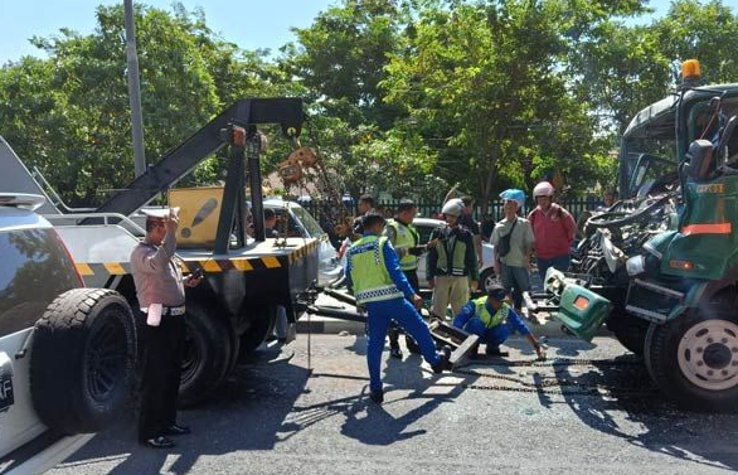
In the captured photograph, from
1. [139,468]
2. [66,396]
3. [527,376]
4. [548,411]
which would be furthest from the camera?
[527,376]

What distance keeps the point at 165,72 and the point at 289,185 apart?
10190 mm

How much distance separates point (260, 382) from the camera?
6513mm

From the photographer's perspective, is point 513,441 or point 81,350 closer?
point 81,350

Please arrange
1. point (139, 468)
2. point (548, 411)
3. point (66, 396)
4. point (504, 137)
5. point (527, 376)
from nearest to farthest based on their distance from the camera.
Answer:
point (66, 396) → point (139, 468) → point (548, 411) → point (527, 376) → point (504, 137)

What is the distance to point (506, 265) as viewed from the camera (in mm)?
8054

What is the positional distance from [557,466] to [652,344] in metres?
1.63

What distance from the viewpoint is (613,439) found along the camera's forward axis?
493cm

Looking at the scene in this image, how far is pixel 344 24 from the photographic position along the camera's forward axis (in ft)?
88.0

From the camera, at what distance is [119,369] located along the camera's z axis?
12.8ft

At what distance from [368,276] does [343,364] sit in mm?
1641

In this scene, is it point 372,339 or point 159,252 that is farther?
point 372,339

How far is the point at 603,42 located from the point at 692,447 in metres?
9.86

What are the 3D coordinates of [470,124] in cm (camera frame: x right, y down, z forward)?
(189, -211, 1295)

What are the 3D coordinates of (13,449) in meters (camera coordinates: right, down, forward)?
(-1.69, 1.00, 3.25)

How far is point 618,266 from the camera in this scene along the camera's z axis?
6.08 metres

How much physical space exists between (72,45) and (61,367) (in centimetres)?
1405

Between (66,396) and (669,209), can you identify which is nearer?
(66,396)

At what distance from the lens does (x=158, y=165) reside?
6756 mm

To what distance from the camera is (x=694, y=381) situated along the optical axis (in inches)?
213

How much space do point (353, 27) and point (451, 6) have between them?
44.8ft

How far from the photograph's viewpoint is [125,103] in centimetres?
1538

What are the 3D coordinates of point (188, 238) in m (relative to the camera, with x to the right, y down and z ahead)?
(-1.75, 0.01, 6.68)
